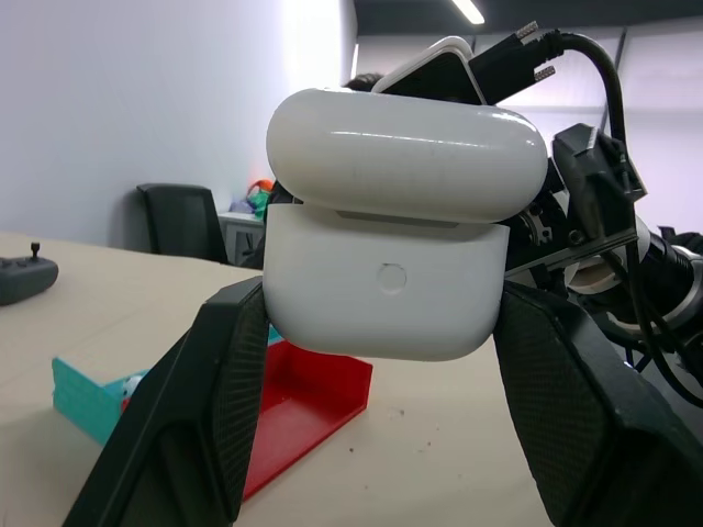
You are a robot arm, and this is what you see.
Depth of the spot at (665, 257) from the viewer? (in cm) About 27.3 cm
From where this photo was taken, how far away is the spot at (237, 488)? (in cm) About 7.2 cm
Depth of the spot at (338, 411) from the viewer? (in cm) About 34.7 cm
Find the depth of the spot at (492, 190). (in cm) About 7.7 cm
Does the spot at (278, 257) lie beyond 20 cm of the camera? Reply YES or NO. NO
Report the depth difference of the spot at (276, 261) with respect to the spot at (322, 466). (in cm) About -19.8 cm
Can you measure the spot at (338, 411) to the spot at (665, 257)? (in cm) About 25.3 cm
